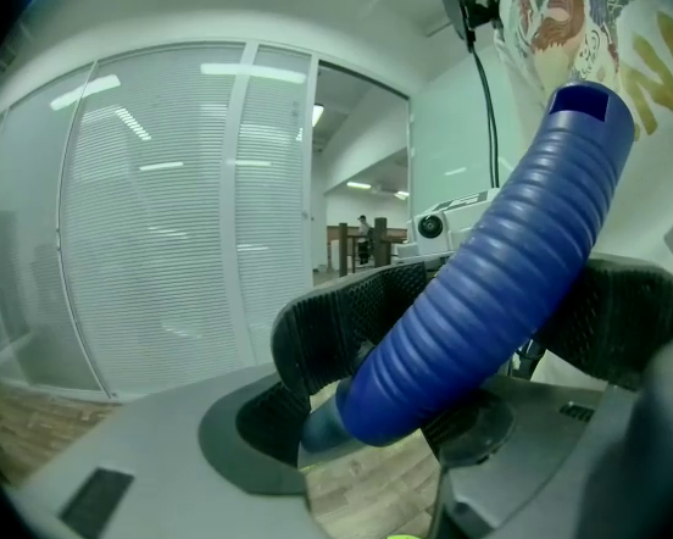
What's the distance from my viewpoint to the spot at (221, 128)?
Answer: approximately 33.9 inches
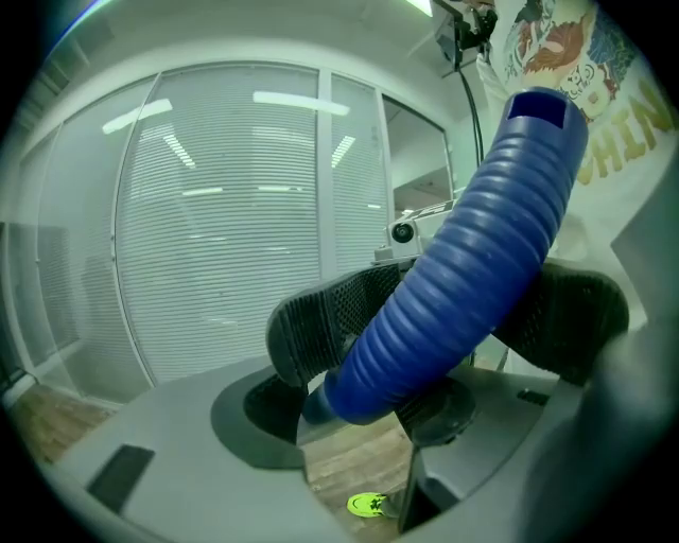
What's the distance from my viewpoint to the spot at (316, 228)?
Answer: approximately 35.0 inches
